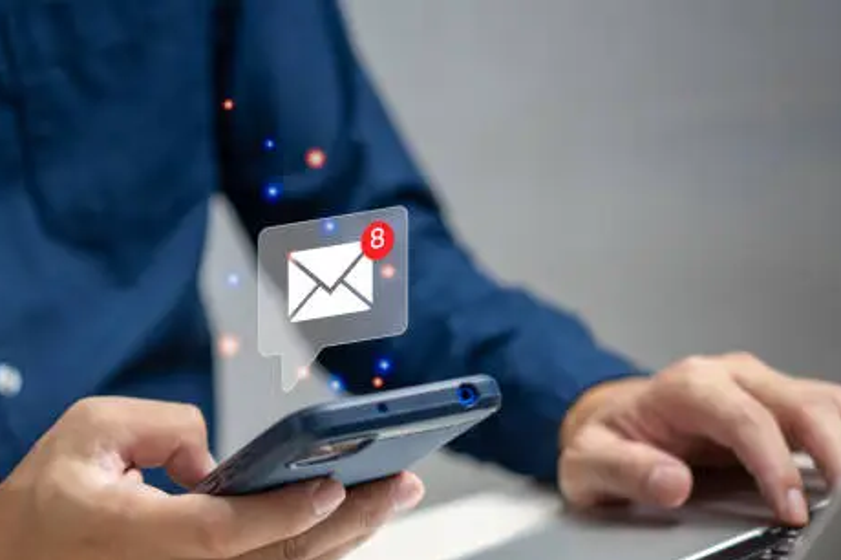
Input: Camera-to-smartphone seen at (359, 438) range?
Output: roughly 759 mm
